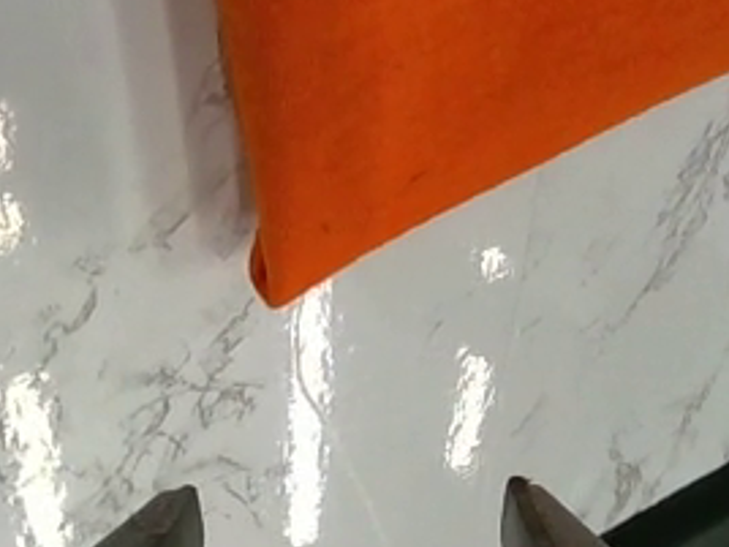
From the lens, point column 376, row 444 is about 26.4cm away.
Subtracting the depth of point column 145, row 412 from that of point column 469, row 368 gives 6.0cm.
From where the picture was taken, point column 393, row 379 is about 25.5cm away.
